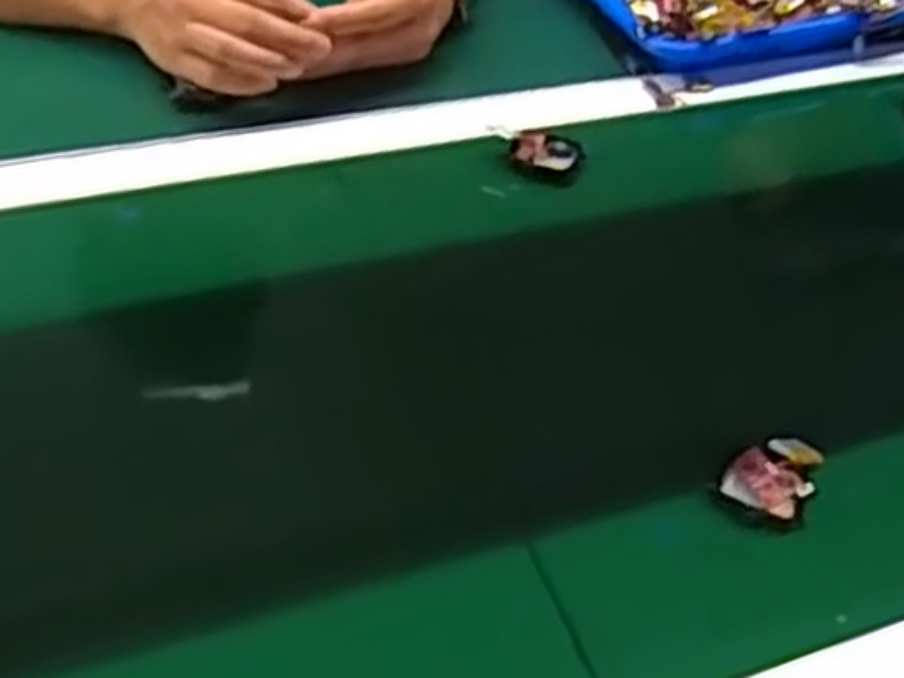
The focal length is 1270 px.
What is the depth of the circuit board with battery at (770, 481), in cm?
60.5
